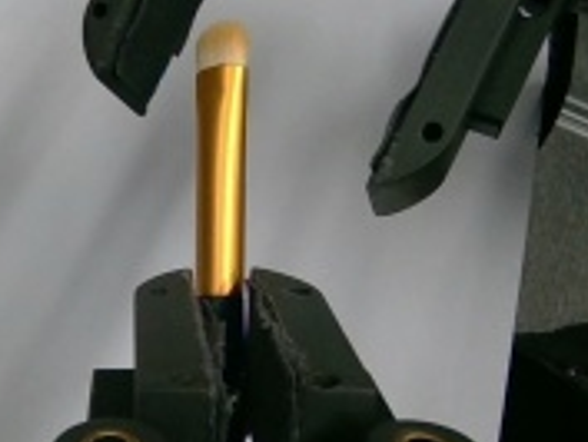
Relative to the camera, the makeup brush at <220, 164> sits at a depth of 9.3 cm.
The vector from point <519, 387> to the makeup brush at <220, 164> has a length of 34.1 cm.
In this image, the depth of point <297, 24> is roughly 34.4 cm.
